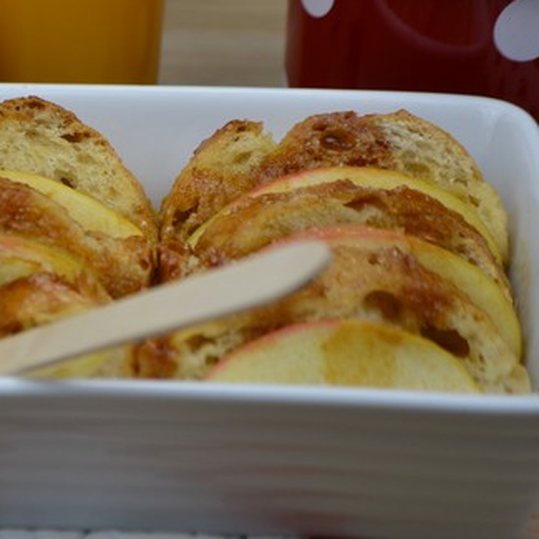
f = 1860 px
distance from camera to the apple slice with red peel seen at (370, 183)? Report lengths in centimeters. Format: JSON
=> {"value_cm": 44.6}
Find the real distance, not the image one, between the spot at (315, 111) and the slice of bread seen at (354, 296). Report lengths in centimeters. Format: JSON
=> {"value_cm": 9.7}
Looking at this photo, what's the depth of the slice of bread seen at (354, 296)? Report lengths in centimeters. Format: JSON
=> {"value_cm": 39.9}
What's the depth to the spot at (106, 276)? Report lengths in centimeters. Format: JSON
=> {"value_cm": 42.7}
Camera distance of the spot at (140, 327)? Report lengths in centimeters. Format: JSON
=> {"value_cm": 36.6}
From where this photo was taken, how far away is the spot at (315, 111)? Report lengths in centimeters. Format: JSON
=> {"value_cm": 48.6}
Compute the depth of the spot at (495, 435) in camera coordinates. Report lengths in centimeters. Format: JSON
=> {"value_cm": 37.8}
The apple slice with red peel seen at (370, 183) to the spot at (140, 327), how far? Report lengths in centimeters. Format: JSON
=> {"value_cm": 10.3}
